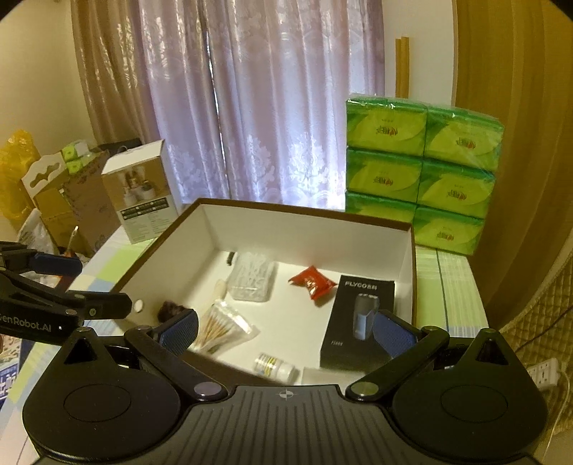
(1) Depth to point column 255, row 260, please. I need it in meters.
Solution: 0.437 meters
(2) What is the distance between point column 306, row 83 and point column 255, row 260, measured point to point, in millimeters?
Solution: 1032 millimeters
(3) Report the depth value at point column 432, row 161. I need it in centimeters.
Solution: 36.2 centimeters
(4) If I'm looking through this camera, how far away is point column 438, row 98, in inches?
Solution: 17.0 inches
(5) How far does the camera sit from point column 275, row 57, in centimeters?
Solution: 103.4 centimeters
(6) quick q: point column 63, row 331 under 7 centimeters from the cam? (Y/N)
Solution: N
